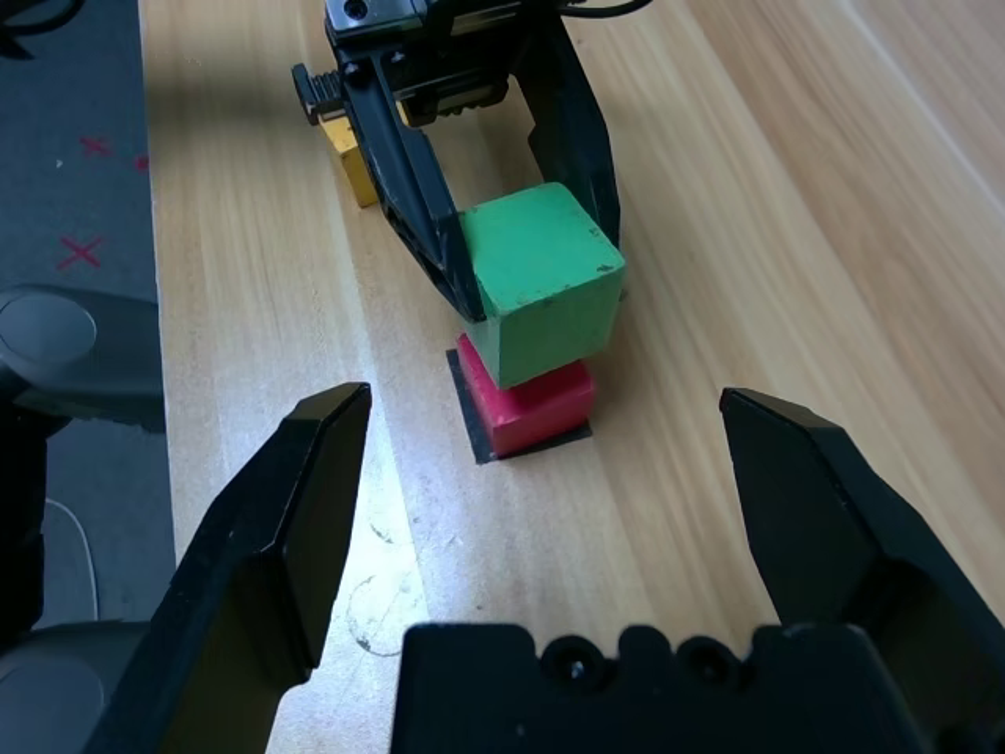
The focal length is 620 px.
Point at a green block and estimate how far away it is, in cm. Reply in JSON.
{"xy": [550, 270], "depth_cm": 17.6}
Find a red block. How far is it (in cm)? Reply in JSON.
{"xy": [545, 407], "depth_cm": 22.8}
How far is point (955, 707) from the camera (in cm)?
7.1
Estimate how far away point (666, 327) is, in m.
0.283
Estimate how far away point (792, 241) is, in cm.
30.0
